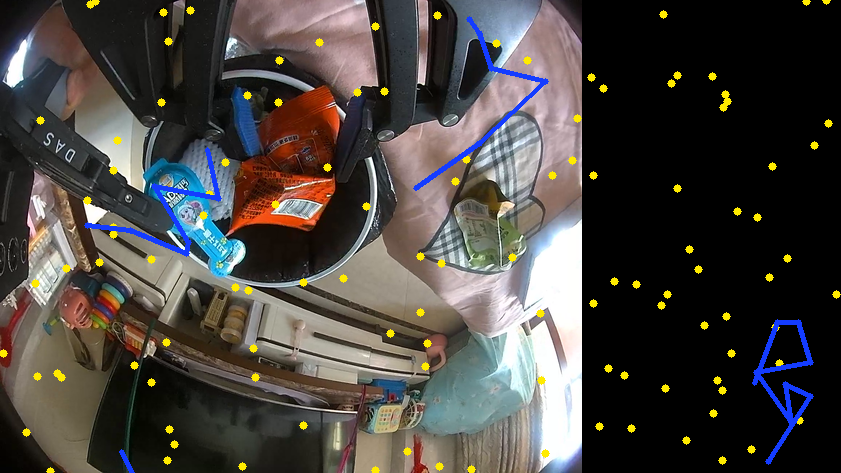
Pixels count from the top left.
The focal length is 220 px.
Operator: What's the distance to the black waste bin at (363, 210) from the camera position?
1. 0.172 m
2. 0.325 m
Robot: 1
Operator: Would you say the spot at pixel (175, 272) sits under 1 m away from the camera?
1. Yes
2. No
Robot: 1
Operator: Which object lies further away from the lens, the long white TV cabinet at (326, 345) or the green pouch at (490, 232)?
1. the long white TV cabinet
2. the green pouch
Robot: 1
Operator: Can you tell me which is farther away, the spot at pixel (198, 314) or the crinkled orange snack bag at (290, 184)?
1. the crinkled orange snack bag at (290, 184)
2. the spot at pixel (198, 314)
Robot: 2
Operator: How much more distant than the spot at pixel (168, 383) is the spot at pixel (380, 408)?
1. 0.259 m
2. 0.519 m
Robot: 1
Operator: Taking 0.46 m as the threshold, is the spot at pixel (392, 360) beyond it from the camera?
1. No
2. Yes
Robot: 2
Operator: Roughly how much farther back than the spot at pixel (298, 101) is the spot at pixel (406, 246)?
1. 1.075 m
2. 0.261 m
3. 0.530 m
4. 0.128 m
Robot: 4
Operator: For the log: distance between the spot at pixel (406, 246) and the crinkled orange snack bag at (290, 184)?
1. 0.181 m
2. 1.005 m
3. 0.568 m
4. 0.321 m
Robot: 1
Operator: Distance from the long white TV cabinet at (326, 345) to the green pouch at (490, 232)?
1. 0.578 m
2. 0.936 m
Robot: 2
